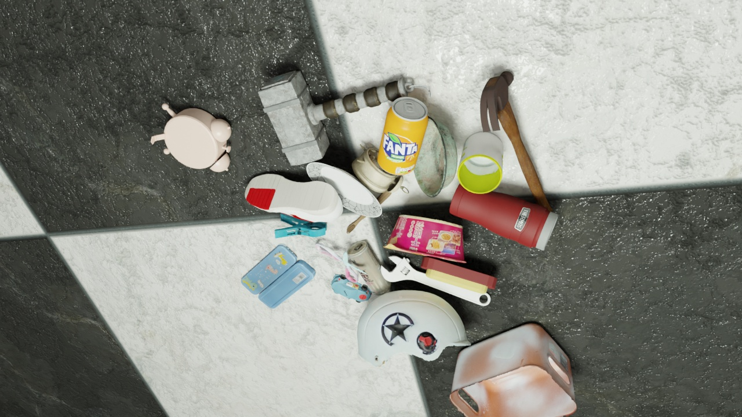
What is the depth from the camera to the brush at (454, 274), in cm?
121.0
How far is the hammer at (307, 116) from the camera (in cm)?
105.1
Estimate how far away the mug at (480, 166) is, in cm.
102.7
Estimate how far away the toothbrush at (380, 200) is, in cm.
121.6
